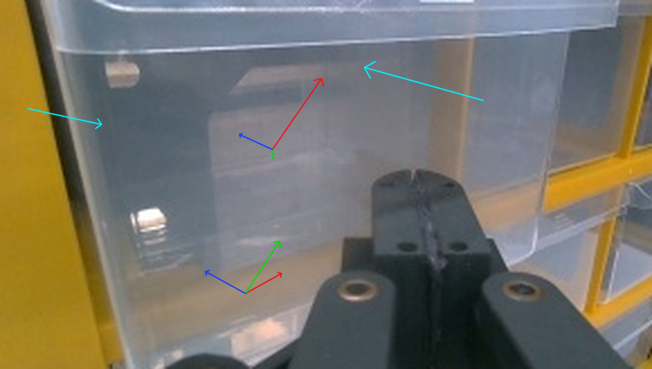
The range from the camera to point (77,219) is 8.7cm.
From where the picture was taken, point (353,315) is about 6.8cm away.
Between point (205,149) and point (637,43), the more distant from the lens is point (637,43).
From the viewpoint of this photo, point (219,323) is 10.7cm away.
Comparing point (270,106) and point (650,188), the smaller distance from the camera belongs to point (270,106).
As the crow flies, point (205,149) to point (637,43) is 21.6cm.
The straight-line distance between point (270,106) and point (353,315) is 4.6cm.
